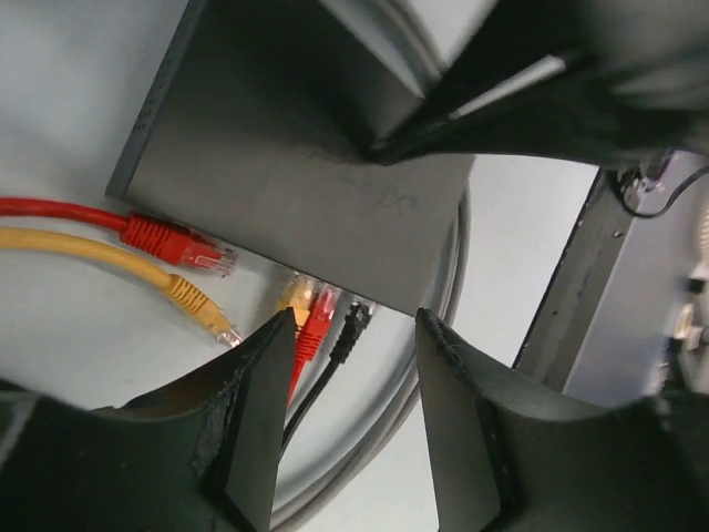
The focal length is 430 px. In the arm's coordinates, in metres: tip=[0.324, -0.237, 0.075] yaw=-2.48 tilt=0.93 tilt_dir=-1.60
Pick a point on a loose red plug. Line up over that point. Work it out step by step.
Loose red plug: pixel (177, 244)
Spot straight below the gripper: (262, 286)
Error right in the picture ≈ -0.039 m
Error up in the picture ≈ 0.025 m
Picture right, in the arm's axes = (cos(yaw), sin(yaw)) = (cos(-2.48), sin(-2.48)) = (-0.789, -0.614)
Picture up, in the arm's axes = (-sin(yaw), cos(yaw)) = (0.614, -0.789)
Move = error right × picture right + error up × picture up = -0.039 × (-0.789, -0.614) + 0.025 × (0.614, -0.789) = (0.046, 0.004) m
Target = tip + move = (0.324, -0.237) + (0.046, 0.004) = (0.370, -0.233) m
Distance to move = √(0.046² + 0.004²) = 0.046 m
Lined up before the move (within 0.02 m)? 0.046 ≥ 0.02, so no
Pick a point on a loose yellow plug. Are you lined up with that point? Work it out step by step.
Loose yellow plug: pixel (201, 307)
Spot straight below the gripper: (262, 286)
Error right in the picture ≈ -0.033 m
Error up in the picture ≈ -0.001 m
Picture right, in the arm's axes = (cos(yaw), sin(yaw)) = (cos(-2.48), sin(-2.48)) = (-0.789, -0.614)
Picture up, in the arm's axes = (-sin(yaw), cos(yaw)) = (0.614, -0.789)
Move = error right × picture right + error up × picture up = -0.033 × (-0.789, -0.614) + (-0.001) × (0.614, -0.789) = (0.025, 0.021) m
Target = tip + move = (0.324, -0.237) + (0.025, 0.021) = (0.349, -0.216) m
Distance to move = √(0.025² + 0.021²) = 0.033 m
Lined up (within 0.02 m)? 0.033 ≥ 0.02, so no
